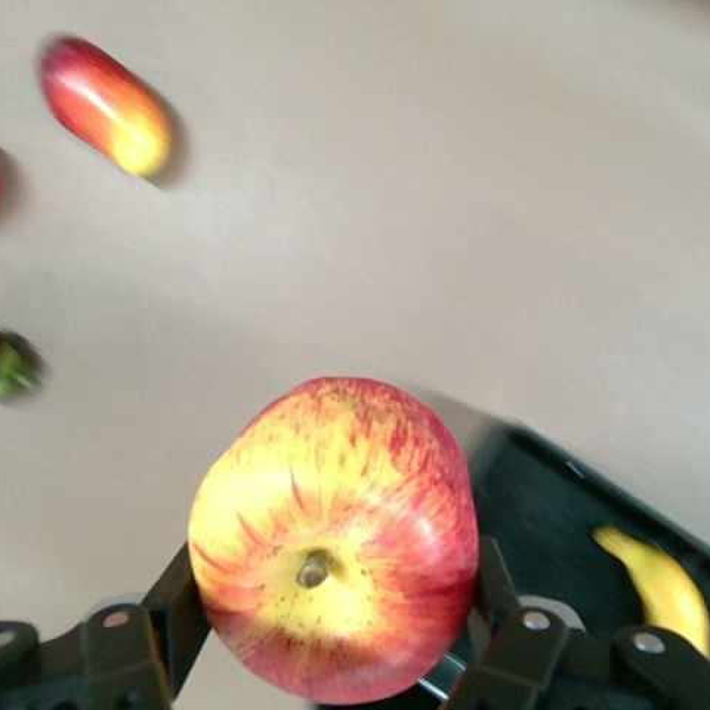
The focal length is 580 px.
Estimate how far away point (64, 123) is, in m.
0.441
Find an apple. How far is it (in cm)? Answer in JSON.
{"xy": [335, 525], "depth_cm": 12.0}
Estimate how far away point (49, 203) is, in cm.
48.7
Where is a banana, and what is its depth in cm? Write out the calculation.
Location: (673, 602)
Endpoints: (642, 600), (686, 573)
Apparent size = √((686 − 642)² + (600 − 573)²) = 52 px
Actual size ≈ 3.8 cm
Depth = focal length × actual size ÷ apparent size = 580 × 3.8 ÷ 52 = 42.4 cm
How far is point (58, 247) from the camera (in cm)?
48.8
